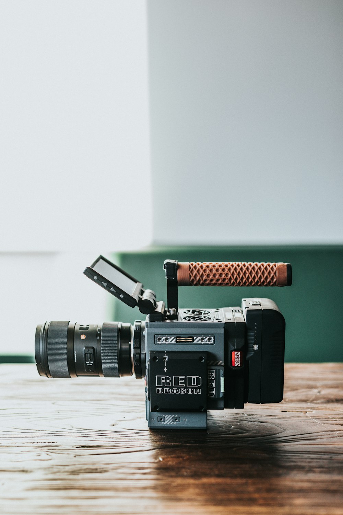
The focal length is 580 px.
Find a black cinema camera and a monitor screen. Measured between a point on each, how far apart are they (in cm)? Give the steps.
Black cinema camera: at (179, 342), depth ≈ 71.6 cm
Monitor screen: at (115, 276), depth ≈ 77.0 cm
Difference across the image ≈ 11.7 cm
Depth difference = 77.0 − 71.6 = 5.4 cm
Total distance = √(difference across the image² + depth difference²) = √(11.7² + 5.4²) = 12.9 cm
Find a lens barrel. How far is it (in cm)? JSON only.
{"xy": [89, 350], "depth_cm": 76.1}
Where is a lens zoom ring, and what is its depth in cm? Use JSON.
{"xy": [110, 349], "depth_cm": 75.7}
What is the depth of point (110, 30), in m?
1.00
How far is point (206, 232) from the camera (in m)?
1.03
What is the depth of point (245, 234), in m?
1.03
